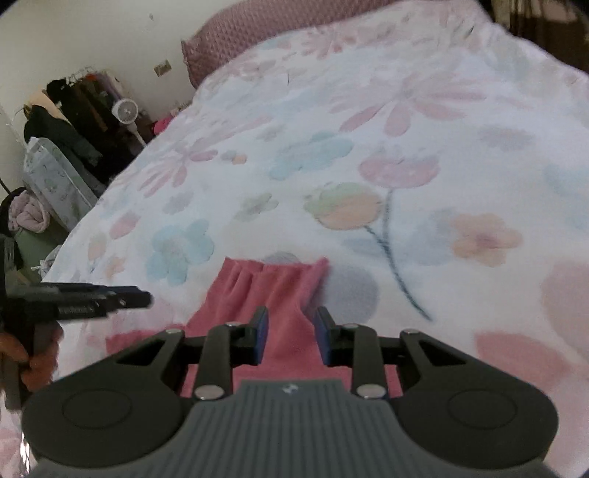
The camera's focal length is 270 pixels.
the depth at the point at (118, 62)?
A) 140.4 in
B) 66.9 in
B) 66.9 in

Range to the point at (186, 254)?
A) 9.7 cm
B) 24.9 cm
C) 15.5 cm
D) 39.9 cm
D) 39.9 cm

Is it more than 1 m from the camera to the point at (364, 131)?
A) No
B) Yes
A) No

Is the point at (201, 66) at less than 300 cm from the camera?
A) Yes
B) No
A) Yes

